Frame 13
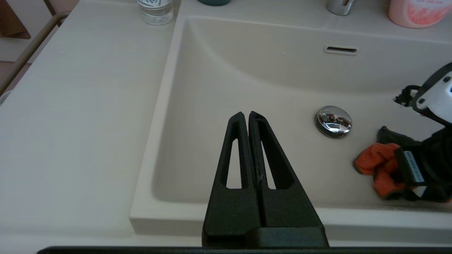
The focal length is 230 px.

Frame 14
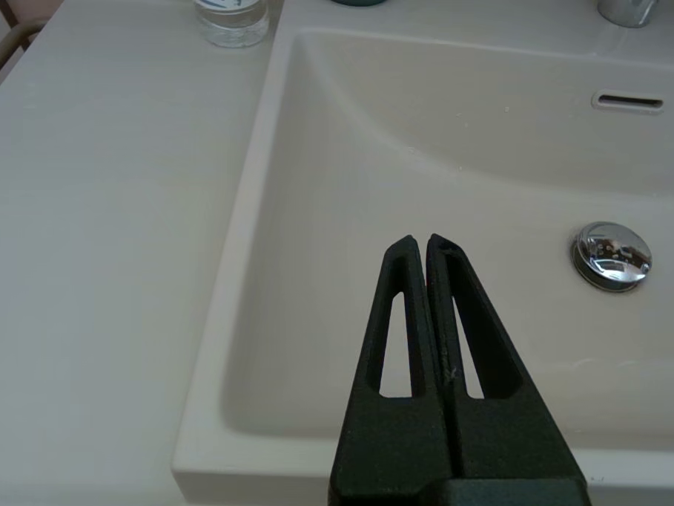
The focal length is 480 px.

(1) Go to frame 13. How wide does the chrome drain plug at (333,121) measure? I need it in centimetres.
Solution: 7.0
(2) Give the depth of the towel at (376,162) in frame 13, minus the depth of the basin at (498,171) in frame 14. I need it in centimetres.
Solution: -8.9
